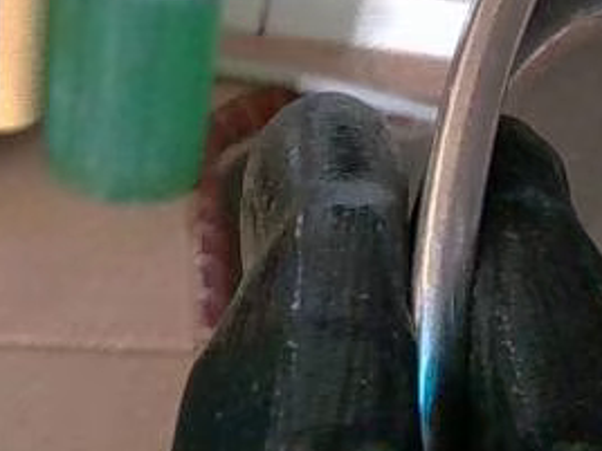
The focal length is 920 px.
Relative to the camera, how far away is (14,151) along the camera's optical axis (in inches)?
13.36

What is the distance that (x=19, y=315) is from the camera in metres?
0.274

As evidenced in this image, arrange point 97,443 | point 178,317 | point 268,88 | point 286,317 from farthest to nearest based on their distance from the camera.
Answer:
point 268,88 > point 178,317 > point 97,443 > point 286,317

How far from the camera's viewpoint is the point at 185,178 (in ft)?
1.122

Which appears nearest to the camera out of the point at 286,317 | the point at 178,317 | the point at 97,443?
the point at 286,317

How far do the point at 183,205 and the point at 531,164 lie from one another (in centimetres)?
26.5

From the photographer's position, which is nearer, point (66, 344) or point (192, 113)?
point (66, 344)

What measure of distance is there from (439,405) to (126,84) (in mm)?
255

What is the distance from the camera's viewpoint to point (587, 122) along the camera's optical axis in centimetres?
14.7

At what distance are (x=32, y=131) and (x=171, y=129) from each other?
0.209ft

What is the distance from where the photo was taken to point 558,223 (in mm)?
73

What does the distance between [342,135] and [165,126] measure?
24.0cm

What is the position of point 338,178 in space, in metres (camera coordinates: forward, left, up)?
(0.079, -0.003, 0.004)

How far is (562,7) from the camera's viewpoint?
141 millimetres

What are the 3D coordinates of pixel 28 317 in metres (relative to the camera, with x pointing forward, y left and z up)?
(0.274, 0.080, -0.026)

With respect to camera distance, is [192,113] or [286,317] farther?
[192,113]

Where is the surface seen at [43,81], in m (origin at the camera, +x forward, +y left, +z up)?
(0.314, 0.090, 0.050)

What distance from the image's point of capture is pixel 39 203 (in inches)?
12.62

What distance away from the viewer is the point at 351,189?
7.7 centimetres

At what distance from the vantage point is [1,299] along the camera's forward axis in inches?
10.95

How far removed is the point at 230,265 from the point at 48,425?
93 mm

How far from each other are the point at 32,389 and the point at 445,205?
0.669 ft

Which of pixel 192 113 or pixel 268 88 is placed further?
pixel 268 88
